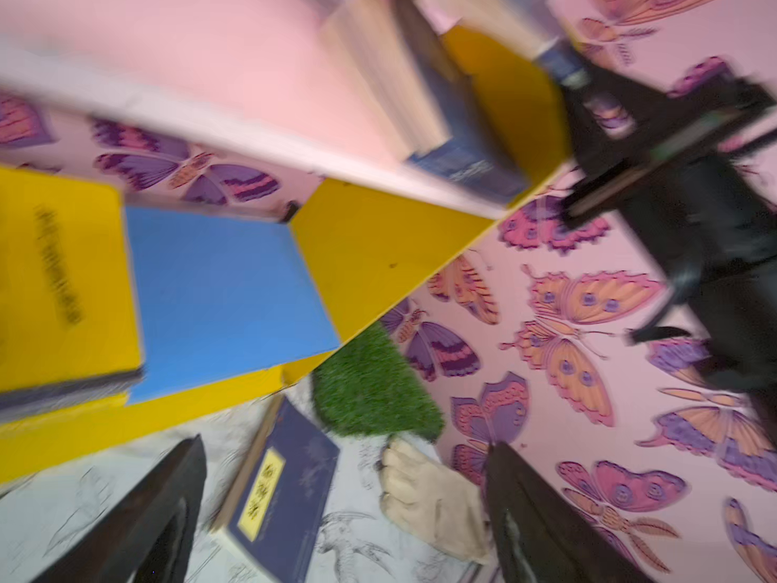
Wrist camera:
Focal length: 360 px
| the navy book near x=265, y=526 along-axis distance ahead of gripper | 18 cm. |
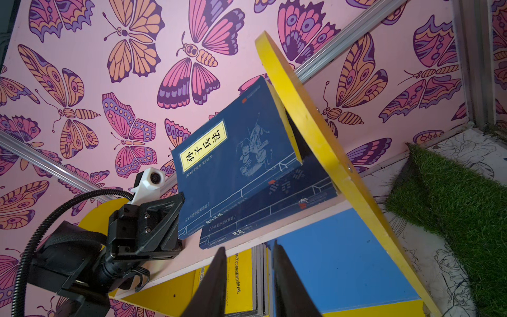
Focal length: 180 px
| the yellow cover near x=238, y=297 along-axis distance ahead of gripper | 16 cm. |
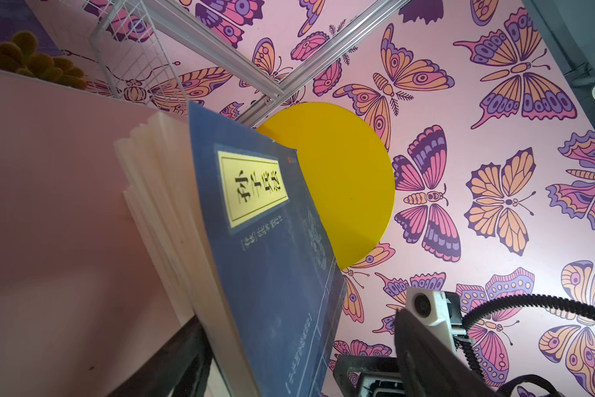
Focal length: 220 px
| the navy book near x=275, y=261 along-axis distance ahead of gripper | 3 cm. |
